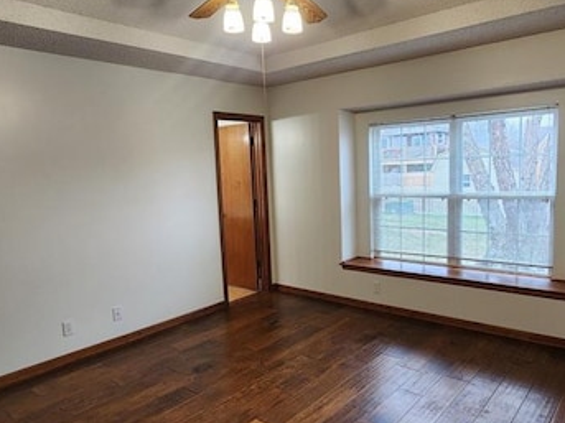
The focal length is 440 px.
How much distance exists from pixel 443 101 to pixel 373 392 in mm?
2438

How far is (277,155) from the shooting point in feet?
15.8

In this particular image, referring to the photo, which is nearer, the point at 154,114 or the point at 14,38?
the point at 14,38

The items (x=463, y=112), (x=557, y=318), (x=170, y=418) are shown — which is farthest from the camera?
(x=463, y=112)

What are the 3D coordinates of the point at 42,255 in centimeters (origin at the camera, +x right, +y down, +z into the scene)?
(-169, 32, 328)

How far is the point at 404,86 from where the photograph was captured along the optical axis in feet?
12.1

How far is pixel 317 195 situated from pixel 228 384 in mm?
2197

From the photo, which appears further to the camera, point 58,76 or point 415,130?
point 415,130

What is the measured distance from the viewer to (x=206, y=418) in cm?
248

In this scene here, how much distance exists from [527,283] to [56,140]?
3.65m

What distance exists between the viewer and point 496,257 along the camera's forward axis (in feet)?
11.7

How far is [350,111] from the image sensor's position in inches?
168

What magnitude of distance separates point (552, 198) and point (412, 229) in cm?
127

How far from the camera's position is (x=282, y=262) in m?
4.96

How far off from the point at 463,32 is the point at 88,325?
11.4ft

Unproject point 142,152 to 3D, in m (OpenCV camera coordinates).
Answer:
(-1.15, -0.49, 3.79)

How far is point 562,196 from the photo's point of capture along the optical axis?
10.3ft

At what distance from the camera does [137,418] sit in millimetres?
2541

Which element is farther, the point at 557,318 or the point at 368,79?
the point at 368,79

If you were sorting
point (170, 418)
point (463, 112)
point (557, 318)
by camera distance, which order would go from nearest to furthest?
point (170, 418)
point (557, 318)
point (463, 112)

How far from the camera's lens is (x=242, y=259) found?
5.21 m

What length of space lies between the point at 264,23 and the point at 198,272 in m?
2.64

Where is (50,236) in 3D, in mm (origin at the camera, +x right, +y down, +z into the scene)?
(-1647, 181, 3314)
